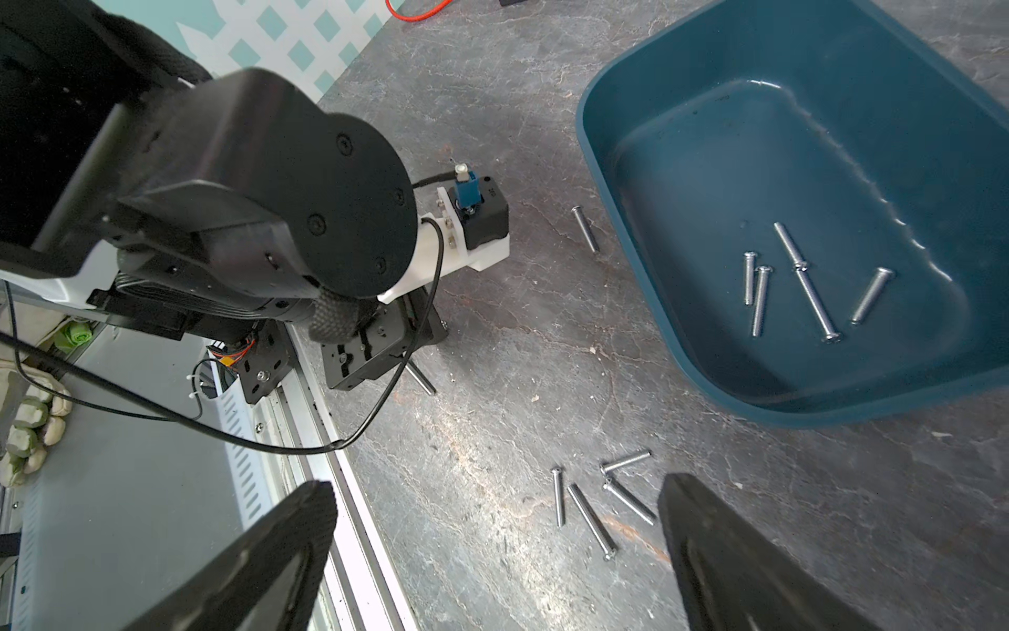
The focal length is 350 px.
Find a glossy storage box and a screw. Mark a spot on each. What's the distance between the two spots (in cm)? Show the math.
Glossy storage box: pixel (790, 112), depth ≈ 25.6 cm
Screw: pixel (884, 274), depth ≈ 20.3 cm
Offset in the image plane ≈ 11.5 cm
Depth offset = 25.6 - 20.3 = 5.3 cm
Straight-line distance = √(offset in the image plane² + depth offset²) = √(11.5² + 5.3²) = 12.7 cm
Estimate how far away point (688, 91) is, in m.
0.28
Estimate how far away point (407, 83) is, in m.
0.48
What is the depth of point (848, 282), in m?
0.21
